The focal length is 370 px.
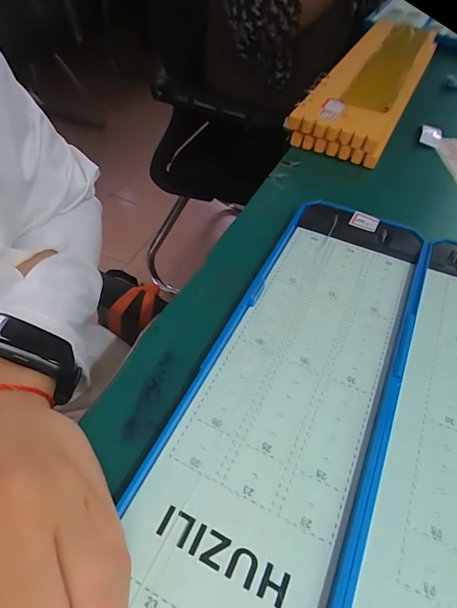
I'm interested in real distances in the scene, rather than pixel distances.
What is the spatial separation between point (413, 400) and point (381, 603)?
8.4 centimetres

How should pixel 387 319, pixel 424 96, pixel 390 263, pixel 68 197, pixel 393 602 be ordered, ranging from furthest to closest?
pixel 424 96
pixel 68 197
pixel 390 263
pixel 387 319
pixel 393 602

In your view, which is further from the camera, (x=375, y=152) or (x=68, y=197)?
(x=375, y=152)

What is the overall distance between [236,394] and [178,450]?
3.8 centimetres

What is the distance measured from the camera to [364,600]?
0.432ft

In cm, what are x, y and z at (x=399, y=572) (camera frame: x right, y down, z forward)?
(6.4, 10.0, 13.8)

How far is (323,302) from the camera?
0.220 m

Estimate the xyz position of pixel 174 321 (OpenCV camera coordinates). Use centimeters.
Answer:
(-3.2, 1.0, 21.7)

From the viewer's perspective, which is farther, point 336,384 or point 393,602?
point 336,384

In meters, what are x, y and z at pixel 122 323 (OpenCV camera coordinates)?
(-0.110, 0.020, 0.382)

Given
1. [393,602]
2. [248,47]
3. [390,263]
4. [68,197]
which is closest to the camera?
[393,602]

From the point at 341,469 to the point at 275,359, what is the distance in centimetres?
6.0

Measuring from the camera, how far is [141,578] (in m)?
0.135

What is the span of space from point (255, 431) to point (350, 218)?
0.537ft

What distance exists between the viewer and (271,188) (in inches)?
11.70

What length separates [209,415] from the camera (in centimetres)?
17.5

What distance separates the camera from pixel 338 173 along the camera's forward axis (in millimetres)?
318

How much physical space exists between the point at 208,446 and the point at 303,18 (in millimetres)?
625

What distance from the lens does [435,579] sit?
5.39 inches

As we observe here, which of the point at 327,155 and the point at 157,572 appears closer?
the point at 157,572

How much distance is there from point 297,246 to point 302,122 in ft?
0.456

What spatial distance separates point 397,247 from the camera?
24.6cm

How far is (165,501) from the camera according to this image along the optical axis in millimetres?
151
